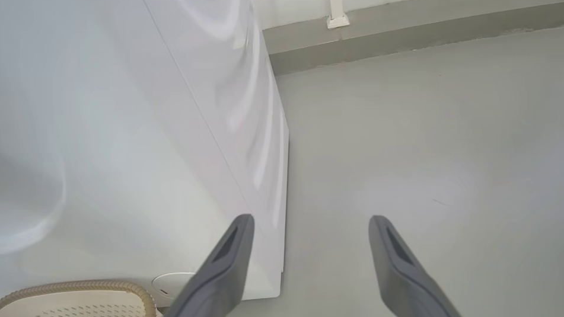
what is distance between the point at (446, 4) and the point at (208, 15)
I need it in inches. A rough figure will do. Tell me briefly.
distance from the point at (446, 4) to the point at (208, 15) is roughly 33 in
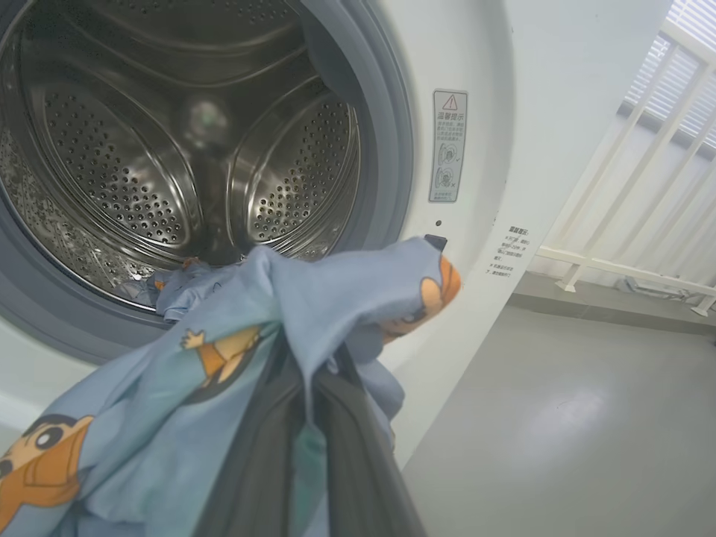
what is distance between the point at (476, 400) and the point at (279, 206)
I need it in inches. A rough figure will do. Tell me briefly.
distance from the point at (476, 400) to the point at (279, 206) is roughly 25 in
